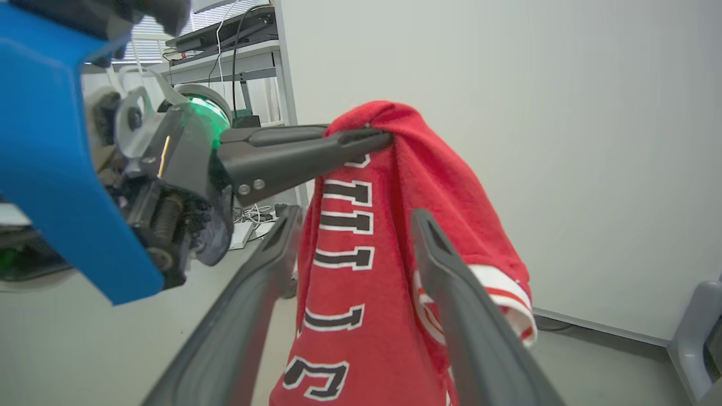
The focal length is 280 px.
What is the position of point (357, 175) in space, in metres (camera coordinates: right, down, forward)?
(0.000, -0.012, 0.128)

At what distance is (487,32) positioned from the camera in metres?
0.516

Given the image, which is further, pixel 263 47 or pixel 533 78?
pixel 263 47

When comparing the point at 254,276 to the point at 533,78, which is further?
the point at 533,78

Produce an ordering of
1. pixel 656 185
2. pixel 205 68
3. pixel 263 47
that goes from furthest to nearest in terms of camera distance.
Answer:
pixel 205 68 → pixel 263 47 → pixel 656 185

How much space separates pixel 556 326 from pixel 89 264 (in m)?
0.909

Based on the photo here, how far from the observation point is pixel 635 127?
45.3cm

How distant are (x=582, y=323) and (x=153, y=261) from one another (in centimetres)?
83.4

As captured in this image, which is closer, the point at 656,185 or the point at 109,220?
the point at 109,220

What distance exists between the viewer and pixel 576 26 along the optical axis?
446 millimetres

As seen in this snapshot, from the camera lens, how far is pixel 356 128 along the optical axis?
4.86 inches

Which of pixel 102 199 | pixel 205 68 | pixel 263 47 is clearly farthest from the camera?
pixel 205 68

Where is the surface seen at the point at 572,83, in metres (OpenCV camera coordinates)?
(0.382, -0.211, 0.477)

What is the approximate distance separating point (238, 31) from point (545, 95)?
0.990 meters

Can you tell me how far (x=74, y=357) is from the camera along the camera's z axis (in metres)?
0.737

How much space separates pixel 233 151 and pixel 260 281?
0.204ft

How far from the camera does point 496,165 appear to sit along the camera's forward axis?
1.946 feet

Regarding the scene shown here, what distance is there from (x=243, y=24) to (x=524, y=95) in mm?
956

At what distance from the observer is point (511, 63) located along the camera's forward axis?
0.514m

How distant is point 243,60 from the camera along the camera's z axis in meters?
1.047

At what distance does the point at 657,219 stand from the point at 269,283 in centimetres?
70.4

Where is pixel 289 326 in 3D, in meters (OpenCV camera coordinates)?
(-0.192, 0.345, 0.756)

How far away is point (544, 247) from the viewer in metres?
0.603
